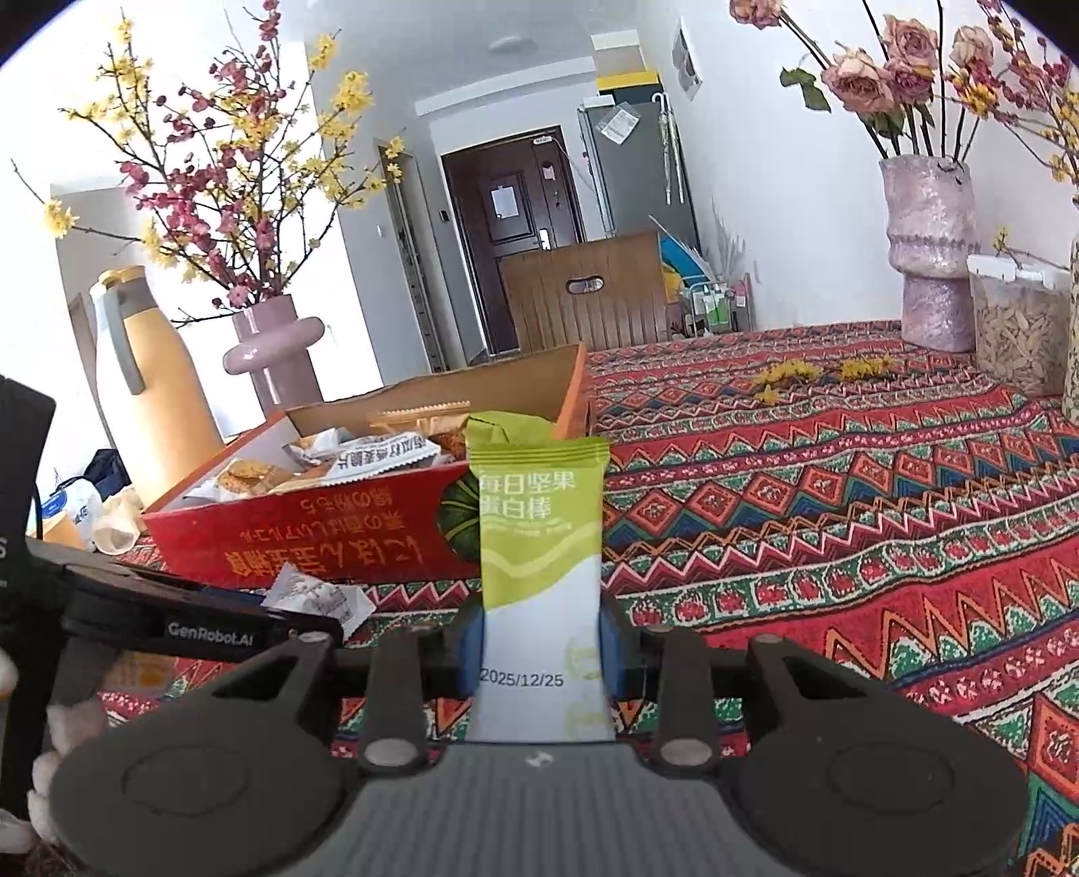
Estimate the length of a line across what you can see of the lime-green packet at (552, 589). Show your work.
Real span ≈ 2.8 cm
Opposite edges: (483, 591), (600, 589)
Apparent span = sqrt((600 - 483)^2 + (591 - 589)^2) = 117 px
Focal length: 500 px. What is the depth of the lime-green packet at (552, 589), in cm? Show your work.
Distance from the camera = focal length * real span / apparent span = 500 * 2.8 / 117 = 12.0 cm
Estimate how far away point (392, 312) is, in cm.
305.9
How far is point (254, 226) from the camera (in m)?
0.50
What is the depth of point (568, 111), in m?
3.56
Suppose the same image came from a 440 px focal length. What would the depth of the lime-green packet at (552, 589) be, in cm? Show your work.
Distance from the camera = focal length * real span / apparent span = 440 * 2.8 / 117 = 10.5 cm
